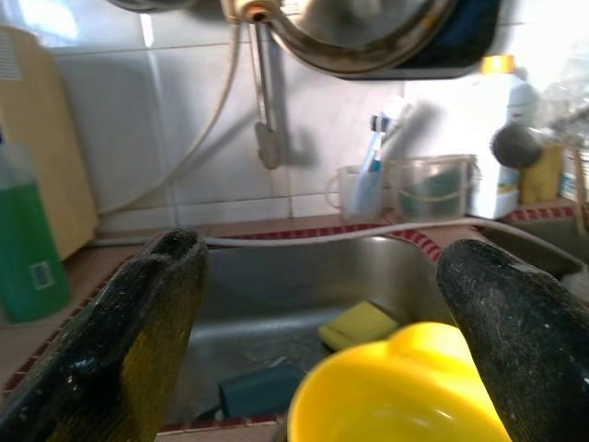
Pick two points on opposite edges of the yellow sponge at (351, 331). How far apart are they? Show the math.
Actual span ≈ 10.0 cm
Opposite edges: (326, 344), (385, 314)
Apparent span = √((385 − 326)² + (344 − 314)²) = 66 px
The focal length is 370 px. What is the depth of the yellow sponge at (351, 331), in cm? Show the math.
Distance from the camera = focal length × actual span ÷ apparent span = 370 × 10.0 ÷ 66 = 56.1 cm
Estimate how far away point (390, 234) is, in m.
0.55
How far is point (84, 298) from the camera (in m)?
0.41
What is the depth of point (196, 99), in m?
0.57
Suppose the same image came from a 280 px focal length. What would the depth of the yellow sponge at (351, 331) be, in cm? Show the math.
Distance from the camera = focal length × actual span ÷ apparent span = 280 × 10.0 ÷ 66 = 42.4 cm
